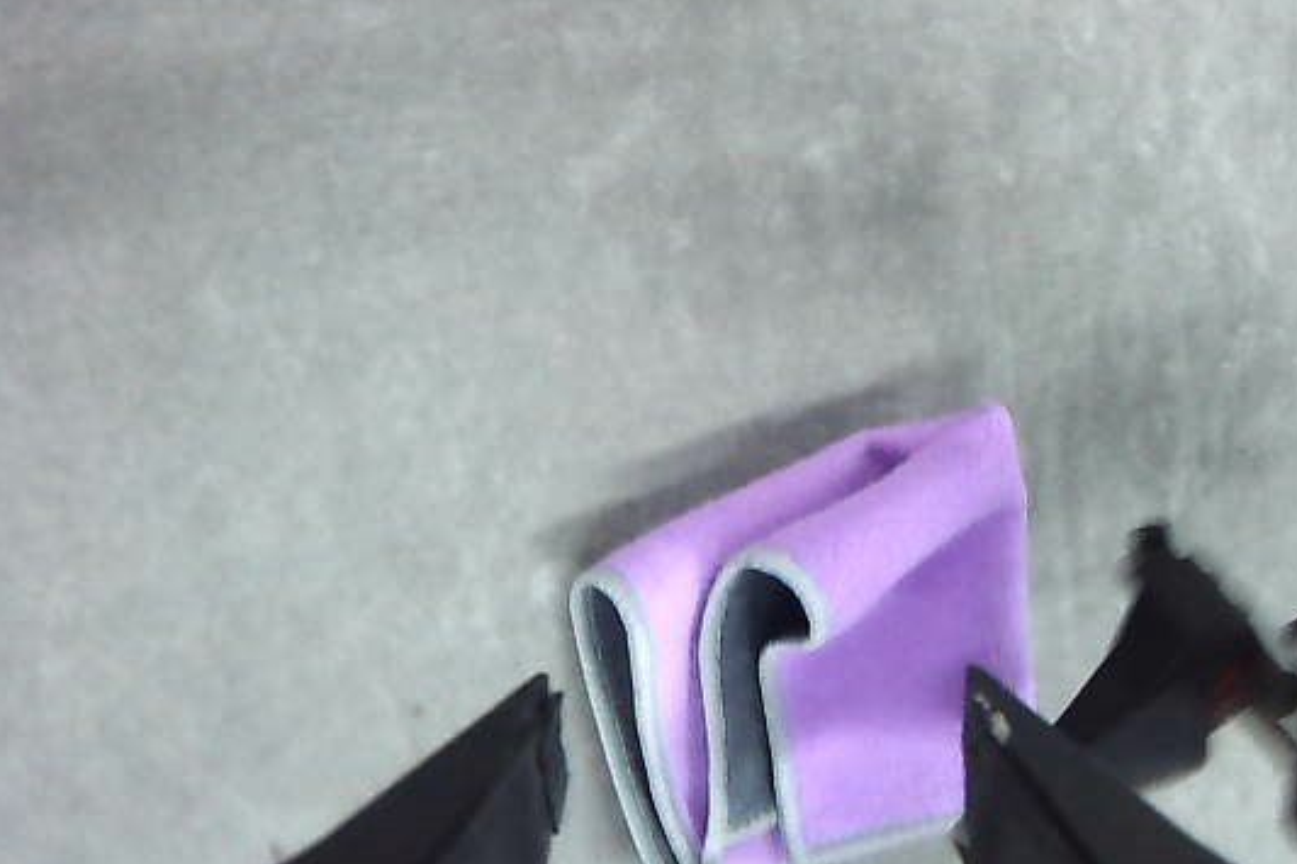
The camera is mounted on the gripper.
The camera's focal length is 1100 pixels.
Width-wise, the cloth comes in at 136 mm.
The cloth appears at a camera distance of 296 mm.
